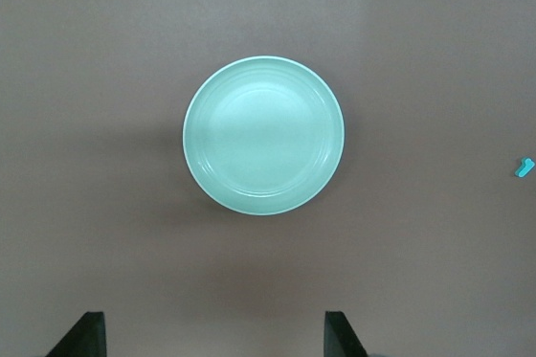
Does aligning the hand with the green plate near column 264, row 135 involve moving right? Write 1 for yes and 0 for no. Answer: 1
